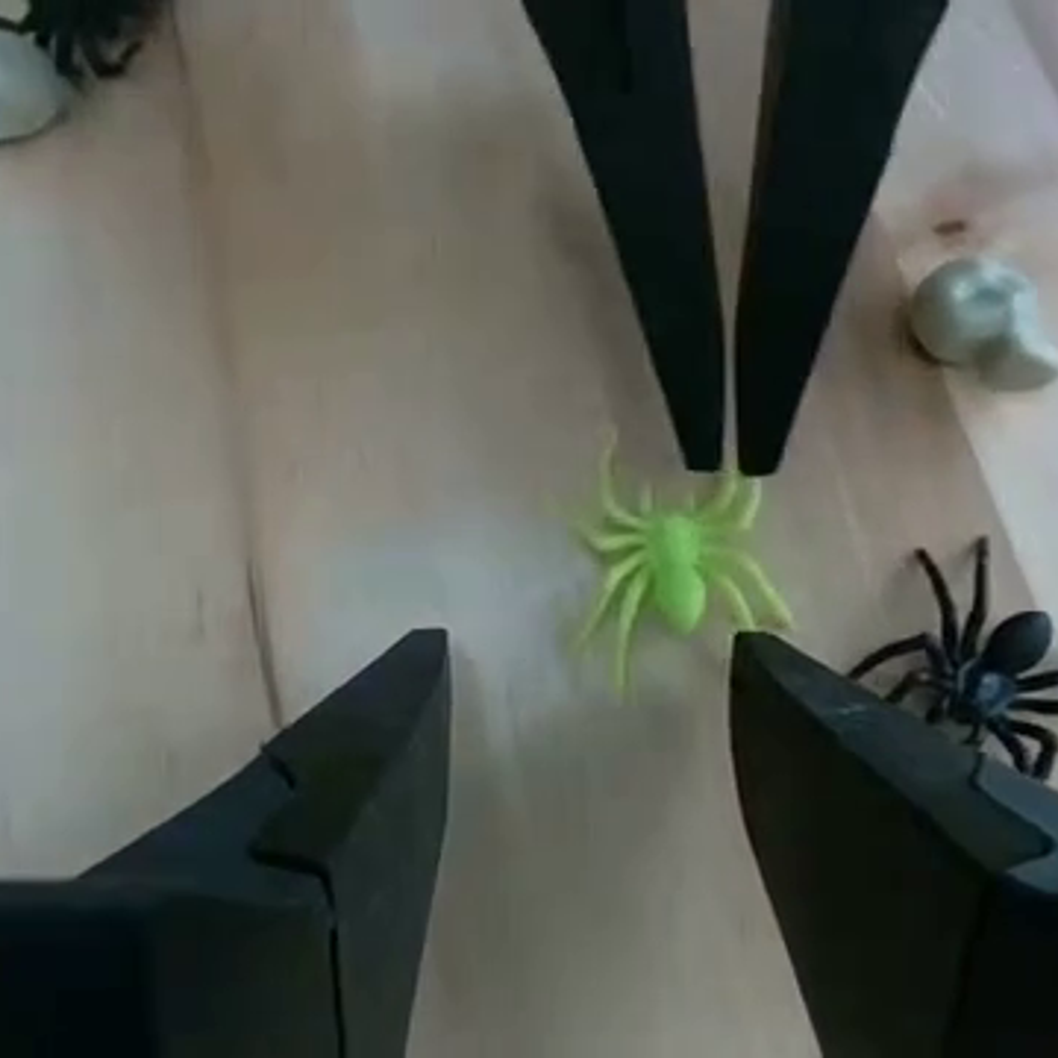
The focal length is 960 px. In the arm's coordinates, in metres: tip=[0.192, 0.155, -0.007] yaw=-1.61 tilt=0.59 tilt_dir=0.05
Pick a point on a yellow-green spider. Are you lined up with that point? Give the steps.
Yellow-green spider: pixel (671, 565)
Where the gripper would land: (608, 690)
Offset right in the image ≈ 0.008 m
Offset up in the image ≈ 0.015 m
Image right, in the arm's axes = (cos(yaw), sin(yaw)) = (cos(-1.61), sin(-1.61)) = (-0.039, -0.999)
Image up, in the arm's axes = (-sin(yaw), cos(yaw)) = (0.999, -0.039)
Move = offset right × image right + offset up × image up = 0.008 × (-0.039, -0.999) + 0.015 × (0.999, -0.039) = (0.015, -0.009) m
Goal = tip + move = (0.192, 0.155) + (0.015, -0.009) = (0.207, 0.146) m
Length of the move = √(0.015² + (-0.009)²) = 0.017 m
Lined up (within 0.02 m)? 0.017 < 0.02, so yes
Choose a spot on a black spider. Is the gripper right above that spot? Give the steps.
Black spider: pixel (991, 662)
Where the gripper would land: (608, 690)
Offset right in the image ≈ 0.046 m
Offset up in the image ≈ 0.003 m
Image right, in the arm's axes = (cos(yaw), sin(yaw)) = (cos(-1.61), sin(-1.61)) = (-0.039, -0.999)
Image up, in the arm's axes = (-sin(yaw), cos(yaw)) = (0.999, -0.039)
Move = offset right × image right + offset up × image up = 0.046 × (-0.039, -0.999) + 0.003 × (0.999, -0.039) = (0.001, -0.046) m
Goal = tip + move = (0.192, 0.155) + (0.001, -0.046) = (0.193, 0.109) m
Length of the move = √(0.001² + (-0.046)²) = 0.046 m
Lined up (within 0.02 m)? 0.046 ≥ 0.02, so no
